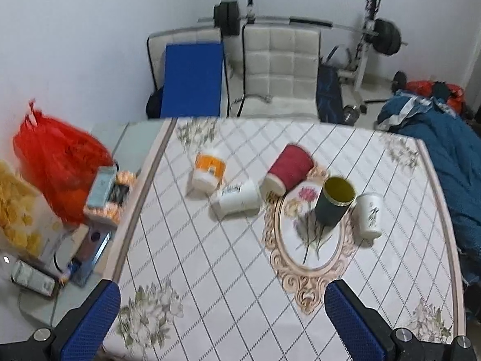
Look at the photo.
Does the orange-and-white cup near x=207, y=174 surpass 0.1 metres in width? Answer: No
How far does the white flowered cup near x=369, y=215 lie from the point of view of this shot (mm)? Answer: 463 millimetres
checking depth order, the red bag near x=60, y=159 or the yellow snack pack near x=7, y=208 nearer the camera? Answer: The yellow snack pack
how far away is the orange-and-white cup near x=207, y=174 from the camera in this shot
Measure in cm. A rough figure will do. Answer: 55 centimetres
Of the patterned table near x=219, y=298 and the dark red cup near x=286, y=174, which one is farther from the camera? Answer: The dark red cup
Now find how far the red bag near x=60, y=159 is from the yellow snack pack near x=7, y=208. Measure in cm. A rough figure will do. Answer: 18 centimetres
